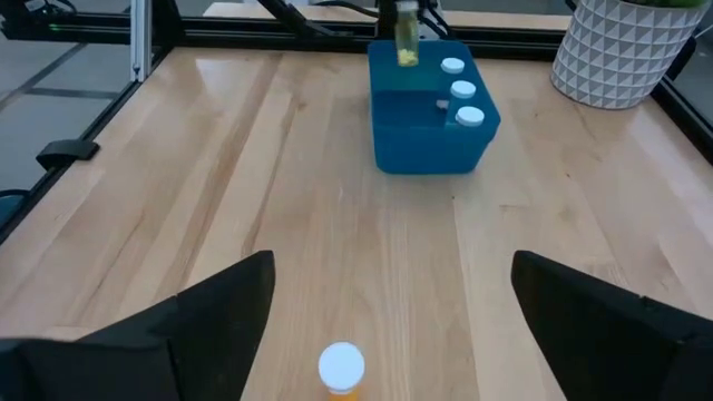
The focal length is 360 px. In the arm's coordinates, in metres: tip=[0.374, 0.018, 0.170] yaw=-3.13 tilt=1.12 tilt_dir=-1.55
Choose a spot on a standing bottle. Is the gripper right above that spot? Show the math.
Standing bottle: at (341, 368)
Spot straight below the gripper: below the picture
Error right in the picture ≈ -0.021 m
Error up in the picture ≈ 0.009 m
Picture right, in the arm's axes = (cos(yaw), sin(yaw)) = (cos(-3.13), sin(-3.13)) = (-1.000, -0.012)
Picture up, in the arm's axes = (-sin(yaw), cos(yaw)) = (0.012, -1.000)
Move = error right × picture right + error up × picture up = -0.021 × (-1.000, -0.012) + 0.009 × (0.012, -1.000) = (0.021, -0.009) m
Goal = tip + move = (0.374, 0.018) + (0.021, -0.009) = (0.395, 0.009) m
Length of the move = √(0.021² + (-0.009)²) = 0.023 m
Lined up (within 0.02 m)? 0.023 ≥ 0.02, so no
